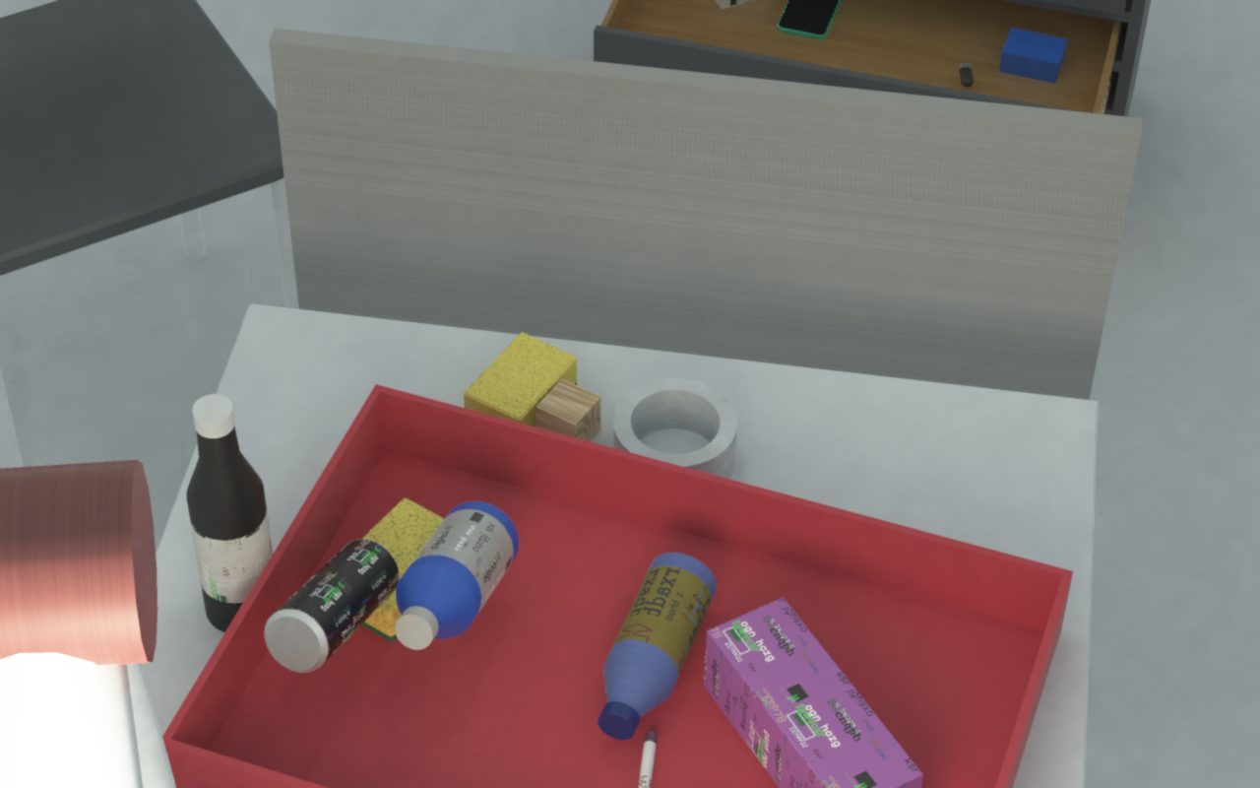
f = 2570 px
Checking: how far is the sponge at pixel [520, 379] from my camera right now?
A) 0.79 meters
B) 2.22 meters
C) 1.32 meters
B
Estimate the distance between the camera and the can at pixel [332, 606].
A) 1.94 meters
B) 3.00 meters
A
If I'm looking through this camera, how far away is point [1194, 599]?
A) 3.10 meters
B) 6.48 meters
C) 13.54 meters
A
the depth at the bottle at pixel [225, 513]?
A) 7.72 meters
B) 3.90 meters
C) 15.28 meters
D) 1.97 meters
D
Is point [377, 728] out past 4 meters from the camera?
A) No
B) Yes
A
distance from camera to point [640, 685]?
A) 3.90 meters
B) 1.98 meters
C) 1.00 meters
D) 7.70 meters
B
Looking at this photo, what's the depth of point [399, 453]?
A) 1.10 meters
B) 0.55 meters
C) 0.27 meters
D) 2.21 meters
D
